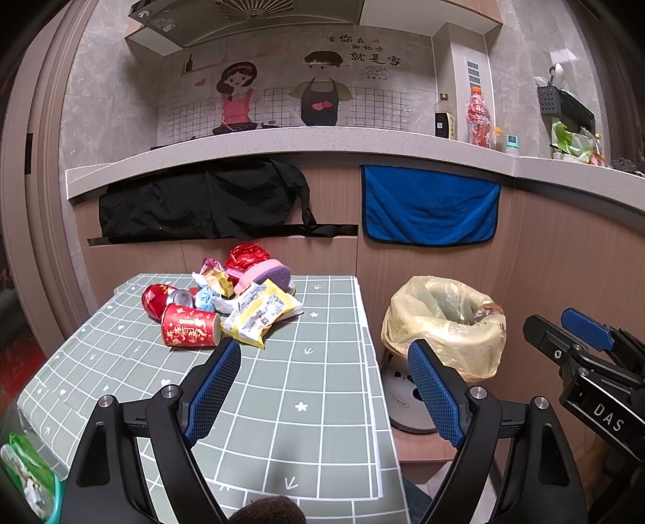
So how far away from us is point (463, 253) in this picture (millimeters)? -> 555mm
What distance separates point (230, 356) from the camera (millimeters)? -> 100mm
the depth at point (356, 267) (millimeters)? -> 574mm
Assess if point (423, 193) is at a larger distance from the camera than point (161, 368). -> Yep
Which sits in front relative to the camera, point (473, 101) or point (442, 97)? -> Point (473, 101)
